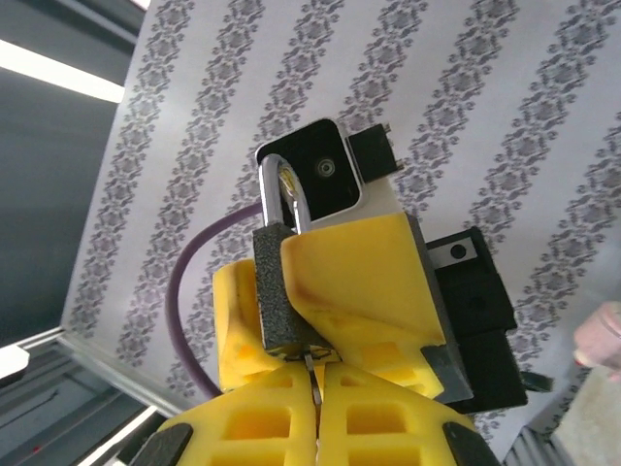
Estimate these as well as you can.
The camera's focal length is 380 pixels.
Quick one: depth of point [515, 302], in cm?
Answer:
Somewhere near 63.4 cm.
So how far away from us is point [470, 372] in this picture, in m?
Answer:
Maybe 0.128 m.
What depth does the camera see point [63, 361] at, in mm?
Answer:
Around 3584 mm.
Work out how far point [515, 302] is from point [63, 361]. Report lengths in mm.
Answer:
4133 mm
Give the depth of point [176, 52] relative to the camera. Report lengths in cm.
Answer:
It's about 72.3 cm away.
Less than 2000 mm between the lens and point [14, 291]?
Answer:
No.
